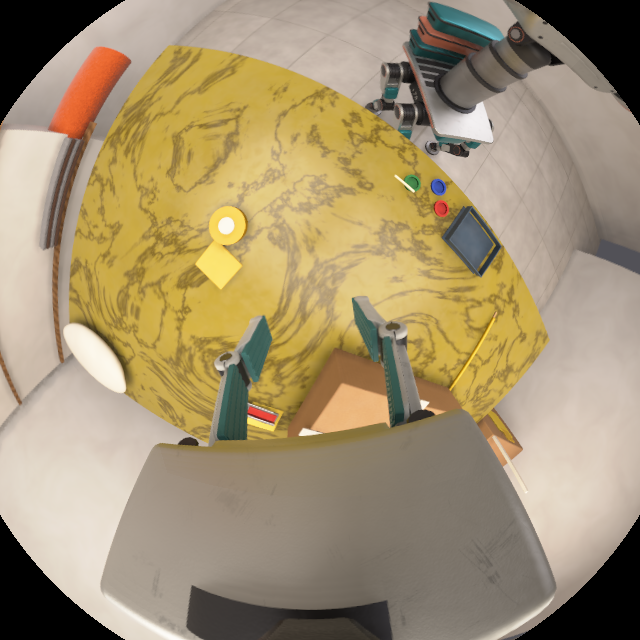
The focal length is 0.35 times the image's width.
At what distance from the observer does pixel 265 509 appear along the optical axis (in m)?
0.034

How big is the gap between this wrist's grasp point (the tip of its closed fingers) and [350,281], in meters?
0.398

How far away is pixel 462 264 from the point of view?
0.533m

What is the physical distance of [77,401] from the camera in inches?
29.30

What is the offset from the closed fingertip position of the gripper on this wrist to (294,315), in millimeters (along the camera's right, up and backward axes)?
(-59, 18, -409)

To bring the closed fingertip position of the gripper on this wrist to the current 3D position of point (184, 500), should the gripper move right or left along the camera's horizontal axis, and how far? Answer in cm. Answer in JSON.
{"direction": "left", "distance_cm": 2.5}

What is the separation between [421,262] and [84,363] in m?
1.245

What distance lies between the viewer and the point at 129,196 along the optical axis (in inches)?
16.02

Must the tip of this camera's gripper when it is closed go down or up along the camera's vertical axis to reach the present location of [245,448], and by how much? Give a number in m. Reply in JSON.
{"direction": "down", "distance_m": 0.027}

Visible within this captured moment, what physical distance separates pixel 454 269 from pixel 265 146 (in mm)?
577

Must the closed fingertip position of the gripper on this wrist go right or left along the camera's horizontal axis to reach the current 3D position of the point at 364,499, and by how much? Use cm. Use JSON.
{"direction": "right", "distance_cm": 1.6}

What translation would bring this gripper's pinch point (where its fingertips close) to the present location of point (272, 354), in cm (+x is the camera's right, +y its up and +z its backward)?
(-12.8, -9.2, -45.6)

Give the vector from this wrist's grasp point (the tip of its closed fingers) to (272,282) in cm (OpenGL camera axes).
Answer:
(-11.0, 9.9, -36.9)

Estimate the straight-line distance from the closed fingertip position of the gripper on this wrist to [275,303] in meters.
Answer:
0.410

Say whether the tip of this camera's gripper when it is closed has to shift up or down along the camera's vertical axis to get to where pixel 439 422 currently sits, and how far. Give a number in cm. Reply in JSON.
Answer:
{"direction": "down", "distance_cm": 1.8}

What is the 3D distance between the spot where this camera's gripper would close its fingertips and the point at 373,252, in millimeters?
409

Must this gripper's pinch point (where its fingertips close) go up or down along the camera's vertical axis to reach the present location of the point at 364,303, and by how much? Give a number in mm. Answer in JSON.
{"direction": "up", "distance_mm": 19}

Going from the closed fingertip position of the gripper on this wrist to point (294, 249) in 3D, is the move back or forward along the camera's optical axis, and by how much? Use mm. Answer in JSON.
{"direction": "forward", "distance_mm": 338}

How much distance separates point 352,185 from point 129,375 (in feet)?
3.333

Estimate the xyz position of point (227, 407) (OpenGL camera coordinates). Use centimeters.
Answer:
(-4.1, -3.9, -9.0)
